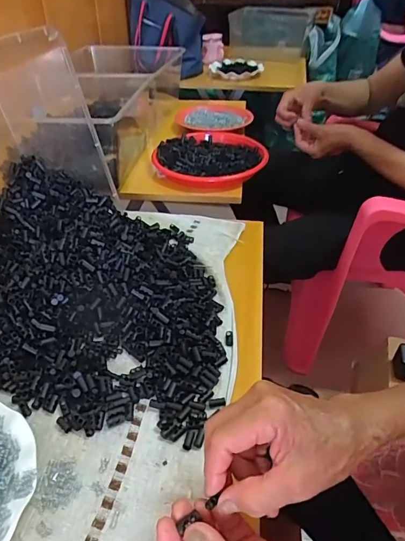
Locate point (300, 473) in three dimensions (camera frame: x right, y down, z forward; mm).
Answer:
(65, 136, 266)

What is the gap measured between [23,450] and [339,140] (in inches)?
31.07

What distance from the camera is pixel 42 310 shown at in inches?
19.19

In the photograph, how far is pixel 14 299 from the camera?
0.48 metres

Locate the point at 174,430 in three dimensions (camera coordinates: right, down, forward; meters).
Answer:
(-0.029, 0.163, 0.403)

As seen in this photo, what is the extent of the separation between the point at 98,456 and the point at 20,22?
1.21 metres

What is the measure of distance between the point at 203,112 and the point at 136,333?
75.6 cm

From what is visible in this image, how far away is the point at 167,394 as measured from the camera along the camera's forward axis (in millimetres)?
434

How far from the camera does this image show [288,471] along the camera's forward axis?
10.50 inches

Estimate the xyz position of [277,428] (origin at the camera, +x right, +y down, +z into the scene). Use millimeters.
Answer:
(50, 107, 270)

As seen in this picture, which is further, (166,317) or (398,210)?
(398,210)

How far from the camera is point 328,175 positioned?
1.00 metres

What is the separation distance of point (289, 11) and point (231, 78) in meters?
0.52

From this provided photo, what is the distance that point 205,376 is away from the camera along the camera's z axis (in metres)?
0.45

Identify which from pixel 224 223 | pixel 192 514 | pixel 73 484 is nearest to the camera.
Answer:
pixel 192 514

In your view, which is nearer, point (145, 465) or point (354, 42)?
point (145, 465)

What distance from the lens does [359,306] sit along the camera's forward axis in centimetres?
97.0

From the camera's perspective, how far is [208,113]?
1.08m

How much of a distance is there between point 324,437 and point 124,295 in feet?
1.05

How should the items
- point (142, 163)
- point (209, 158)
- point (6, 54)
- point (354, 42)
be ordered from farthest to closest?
point (354, 42) → point (142, 163) → point (209, 158) → point (6, 54)

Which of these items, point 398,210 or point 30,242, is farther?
point 398,210

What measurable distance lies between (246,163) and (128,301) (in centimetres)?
46.0

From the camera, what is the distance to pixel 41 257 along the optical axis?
1.706 feet
